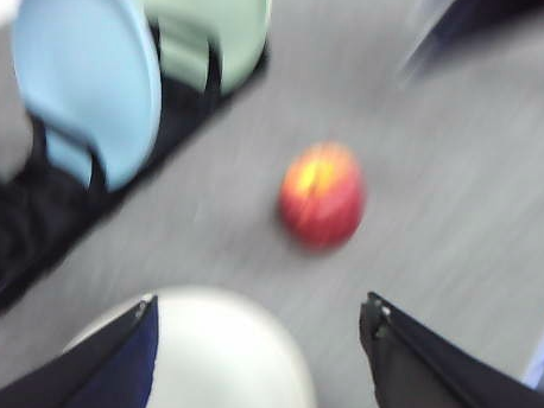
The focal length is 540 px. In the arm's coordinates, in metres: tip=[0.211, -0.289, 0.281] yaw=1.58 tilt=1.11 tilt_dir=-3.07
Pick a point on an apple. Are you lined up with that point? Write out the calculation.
Apple: pixel (322, 195)
Going straight down, the gripper lands: below the picture
Error right in the picture: about 0.024 m
Error up in the picture: about 0.224 m
Picture right, in the arm's axes = (cos(yaw), sin(yaw)) = (cos(1.58), sin(1.58)) = (-0.009, 1.000)
Picture up, in the arm's axes = (-sin(yaw), cos(yaw)) = (-1.000, -0.009)
Move = error right * picture right + error up * picture up = 0.024 * (-0.009, 1.000) + 0.224 * (-1.000, -0.009) = (-0.224, 0.022) m
New position = tip + move = (0.211, -0.289) + (-0.224, 0.022) = (-0.013, -0.267) m
Distance to move = sqrt((-0.224)^2 + 0.022^2) = 0.225 m
Lined up (within 0.02 m)? 0.225 >= 0.02, so no
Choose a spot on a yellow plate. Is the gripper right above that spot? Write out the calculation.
Yellow plate: pixel (229, 393)
Going straight down, the gripper lands: below the picture
Error right in the picture: about -0.059 m
Error up in the picture: about 0.101 m
Picture right, in the arm's axes = (cos(yaw), sin(yaw)) = (cos(1.58), sin(1.58)) = (-0.009, 1.000)
Picture up, in the arm's axes = (-sin(yaw), cos(yaw)) = (-1.000, -0.009)
Move = error right * picture right + error up * picture up = -0.059 * (-0.009, 1.000) + 0.101 * (-1.000, -0.009) = (-0.100, -0.060) m
New position = tip + move = (0.211, -0.289) + (-0.100, -0.060) = (0.111, -0.349) m
Distance to move = sqrt((-0.100)^2 + (-0.060)^2) = 0.117 m
Lined up (within 0.02 m)? 0.117 >= 0.02, so no
